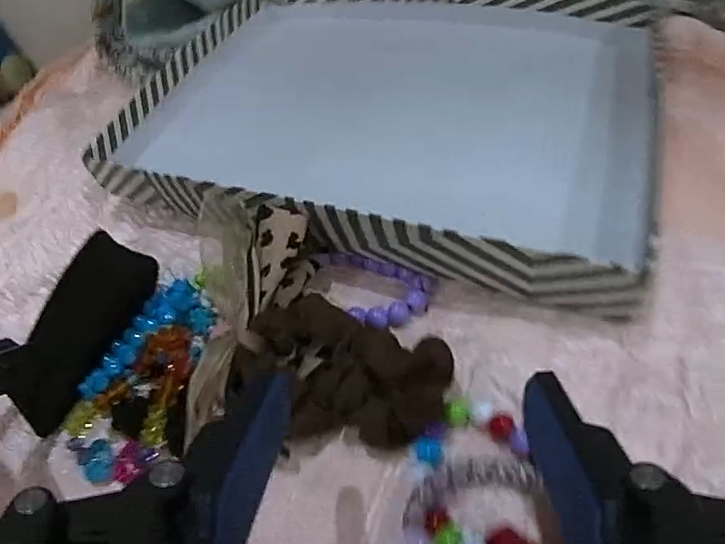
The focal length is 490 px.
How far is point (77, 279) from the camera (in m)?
0.210
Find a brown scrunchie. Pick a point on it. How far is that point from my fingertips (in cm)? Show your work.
Where the fingertips would meet: pixel (405, 386), depth ≈ 12.9 cm
Brown scrunchie: pixel (367, 383), depth ≈ 16.4 cm
Ahead = object depth - fingertip depth = 16.4 - 12.9 = 3.5 cm
Right of the fingertips ≈ -1.3 cm
Down from the fingertips ≈ 0.9 cm
Total distance = sqrt(ahead^2 + right^2 + down^2) = sqrt(3.5^2 + (-1.3)^2 + 0.9^2) = 3.8 cm
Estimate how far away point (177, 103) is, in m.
0.332
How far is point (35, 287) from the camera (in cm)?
24.7
